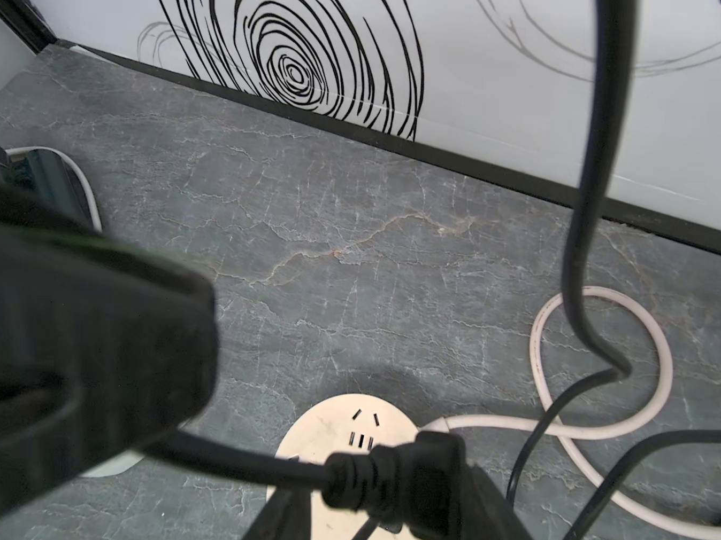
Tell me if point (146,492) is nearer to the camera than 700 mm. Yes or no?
yes
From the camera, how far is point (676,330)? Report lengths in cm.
25.1 cm
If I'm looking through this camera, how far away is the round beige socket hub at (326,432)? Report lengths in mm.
238 mm
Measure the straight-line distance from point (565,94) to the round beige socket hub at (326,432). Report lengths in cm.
29.9 cm
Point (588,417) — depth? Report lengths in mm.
239 mm
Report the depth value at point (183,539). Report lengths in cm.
25.3 cm
